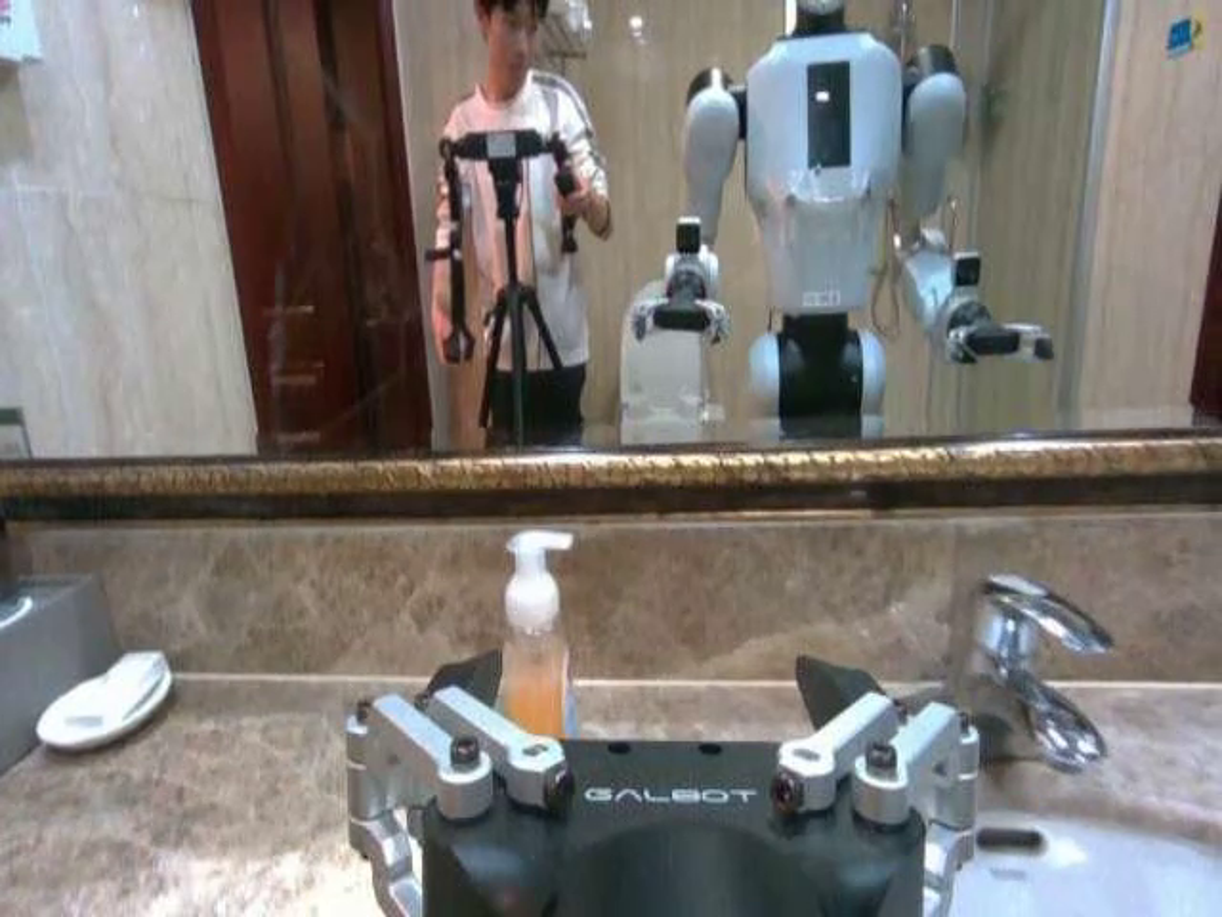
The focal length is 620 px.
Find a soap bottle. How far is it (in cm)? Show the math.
Position in the image: (531, 677)
Opposite edges: (509, 633), (563, 634)
Size in pixels = √((563 - 509)² + (634 - 633)²) = 54 px
True size ≈ 4.1 cm
Distance = focal length × true size / size in pixels = 620 × 4.1 / 54 = 47.1 cm
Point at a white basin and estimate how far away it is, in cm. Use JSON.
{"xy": [1093, 870], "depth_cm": 46.3}
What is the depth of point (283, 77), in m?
1.696
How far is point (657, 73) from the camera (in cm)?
216.3
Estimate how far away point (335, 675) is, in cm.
62.1
